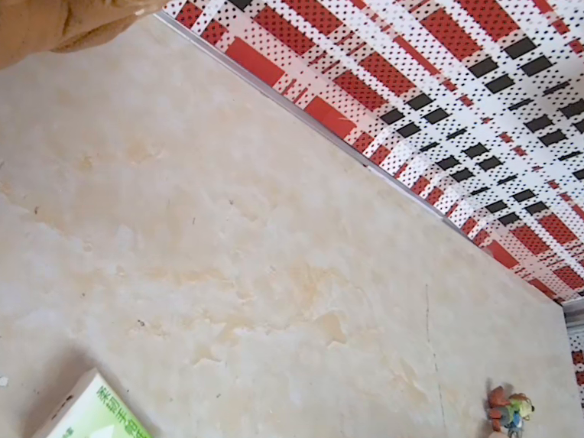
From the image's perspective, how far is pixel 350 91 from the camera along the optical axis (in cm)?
60.4

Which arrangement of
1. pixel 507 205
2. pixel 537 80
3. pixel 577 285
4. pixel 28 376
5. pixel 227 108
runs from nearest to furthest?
pixel 28 376 → pixel 227 108 → pixel 537 80 → pixel 507 205 → pixel 577 285

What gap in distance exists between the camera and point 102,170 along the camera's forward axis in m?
0.35

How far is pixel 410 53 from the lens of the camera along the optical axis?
562 mm

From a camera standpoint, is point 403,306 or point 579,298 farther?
point 579,298

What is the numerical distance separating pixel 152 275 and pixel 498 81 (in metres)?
0.42

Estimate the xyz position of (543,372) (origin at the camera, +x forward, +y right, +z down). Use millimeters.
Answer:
(798, 331, 200)

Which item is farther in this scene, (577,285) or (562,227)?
(577,285)

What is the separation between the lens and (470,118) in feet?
2.10

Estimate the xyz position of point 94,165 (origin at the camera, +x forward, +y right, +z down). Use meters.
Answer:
(0.352, -0.143, -0.036)

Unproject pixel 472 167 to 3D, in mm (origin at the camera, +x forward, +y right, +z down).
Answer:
(709, 211, -57)

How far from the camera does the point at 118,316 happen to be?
1.070ft

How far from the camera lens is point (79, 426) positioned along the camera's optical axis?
0.843 ft

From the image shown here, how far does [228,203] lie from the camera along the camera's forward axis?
443 mm

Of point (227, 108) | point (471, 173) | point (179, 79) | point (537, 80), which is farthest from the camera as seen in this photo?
point (471, 173)

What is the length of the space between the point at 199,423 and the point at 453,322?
1.295 feet

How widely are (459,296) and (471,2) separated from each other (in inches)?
12.78

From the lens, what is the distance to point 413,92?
605mm

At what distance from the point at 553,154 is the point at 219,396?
0.51m

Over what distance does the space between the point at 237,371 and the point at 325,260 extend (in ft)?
0.53

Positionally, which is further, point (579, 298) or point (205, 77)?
point (579, 298)

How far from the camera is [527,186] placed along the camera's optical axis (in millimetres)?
737

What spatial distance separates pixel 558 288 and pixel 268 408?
657 millimetres
